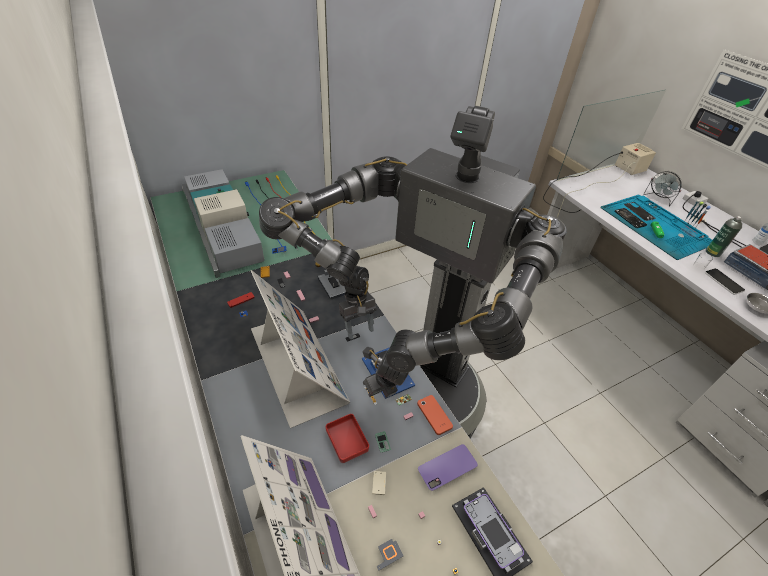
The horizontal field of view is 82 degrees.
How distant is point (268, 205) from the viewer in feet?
4.124

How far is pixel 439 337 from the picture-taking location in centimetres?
103.9

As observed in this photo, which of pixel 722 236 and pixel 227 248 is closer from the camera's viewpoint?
pixel 227 248

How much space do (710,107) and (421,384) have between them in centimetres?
217.1

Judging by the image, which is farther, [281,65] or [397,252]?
[397,252]

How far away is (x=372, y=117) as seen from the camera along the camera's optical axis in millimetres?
2433

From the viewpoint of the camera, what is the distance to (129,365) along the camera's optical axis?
43.5cm

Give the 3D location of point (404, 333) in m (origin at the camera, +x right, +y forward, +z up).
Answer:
(0.050, 1.095, -0.112)

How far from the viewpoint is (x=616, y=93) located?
2.727 m

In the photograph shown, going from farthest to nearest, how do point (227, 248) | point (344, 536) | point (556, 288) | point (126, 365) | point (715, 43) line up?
1. point (556, 288)
2. point (715, 43)
3. point (227, 248)
4. point (344, 536)
5. point (126, 365)

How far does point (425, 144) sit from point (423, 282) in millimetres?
871

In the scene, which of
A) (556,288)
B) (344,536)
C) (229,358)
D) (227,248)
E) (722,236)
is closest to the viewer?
(344,536)

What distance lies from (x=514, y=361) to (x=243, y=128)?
188.2 centimetres

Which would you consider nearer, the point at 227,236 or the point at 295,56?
the point at 227,236

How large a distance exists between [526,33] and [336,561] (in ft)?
9.014

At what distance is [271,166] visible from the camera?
2338 mm

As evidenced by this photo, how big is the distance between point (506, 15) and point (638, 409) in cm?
222.0

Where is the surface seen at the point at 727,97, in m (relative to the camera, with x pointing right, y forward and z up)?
(1.709, 2.217, 0.948)

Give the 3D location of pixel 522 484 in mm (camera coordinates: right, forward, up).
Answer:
(629, 2026, -893)

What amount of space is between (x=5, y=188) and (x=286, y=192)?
1936 millimetres

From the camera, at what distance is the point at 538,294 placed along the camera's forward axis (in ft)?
9.599

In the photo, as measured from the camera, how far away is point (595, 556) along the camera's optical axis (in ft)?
6.000

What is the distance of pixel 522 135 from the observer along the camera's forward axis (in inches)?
120.98
